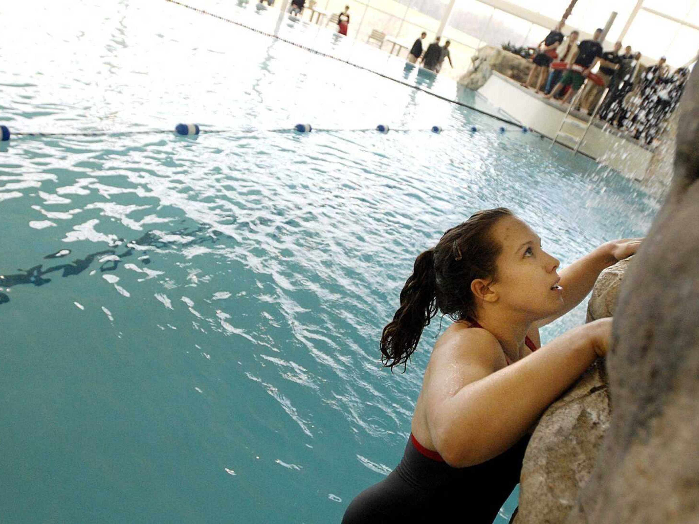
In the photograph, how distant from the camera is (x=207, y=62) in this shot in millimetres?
10402

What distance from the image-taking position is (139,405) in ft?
8.11

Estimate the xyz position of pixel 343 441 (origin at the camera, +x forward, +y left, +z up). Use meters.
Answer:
(2.77, 0.03, -0.84)

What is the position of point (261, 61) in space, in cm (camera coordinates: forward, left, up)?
(1247, 187, 424)

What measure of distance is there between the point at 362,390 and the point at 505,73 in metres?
21.5

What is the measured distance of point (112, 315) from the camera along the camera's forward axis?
296 centimetres

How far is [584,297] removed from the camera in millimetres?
1900

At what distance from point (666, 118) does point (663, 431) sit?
17.3 m

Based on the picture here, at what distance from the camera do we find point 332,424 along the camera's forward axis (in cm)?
282

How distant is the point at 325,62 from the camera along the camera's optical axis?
53.2 feet

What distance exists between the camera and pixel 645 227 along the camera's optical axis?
919cm

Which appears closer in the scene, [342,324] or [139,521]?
[139,521]

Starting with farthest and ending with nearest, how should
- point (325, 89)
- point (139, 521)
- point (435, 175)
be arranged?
1. point (325, 89)
2. point (435, 175)
3. point (139, 521)

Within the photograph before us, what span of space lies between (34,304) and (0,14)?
8422mm

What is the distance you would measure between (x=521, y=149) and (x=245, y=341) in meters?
11.0

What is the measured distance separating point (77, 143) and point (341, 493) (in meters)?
3.86

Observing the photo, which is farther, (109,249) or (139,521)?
(109,249)

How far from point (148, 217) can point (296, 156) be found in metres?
2.90

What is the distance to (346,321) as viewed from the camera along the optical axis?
371 centimetres

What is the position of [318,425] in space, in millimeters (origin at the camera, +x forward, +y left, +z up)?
(2773, 144, -771)

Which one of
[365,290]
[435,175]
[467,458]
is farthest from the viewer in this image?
[435,175]

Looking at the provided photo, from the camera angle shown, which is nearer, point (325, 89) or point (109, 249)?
point (109, 249)

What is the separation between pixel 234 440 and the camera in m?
2.50
